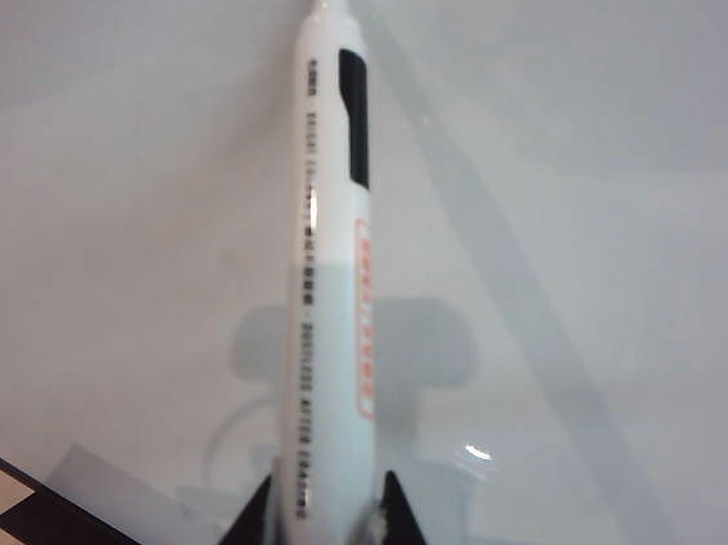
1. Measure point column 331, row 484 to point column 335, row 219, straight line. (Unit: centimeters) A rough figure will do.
4
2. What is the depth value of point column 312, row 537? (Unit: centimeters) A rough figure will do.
8
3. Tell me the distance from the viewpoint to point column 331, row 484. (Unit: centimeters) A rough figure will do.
9
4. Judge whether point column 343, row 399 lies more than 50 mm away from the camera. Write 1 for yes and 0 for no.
1
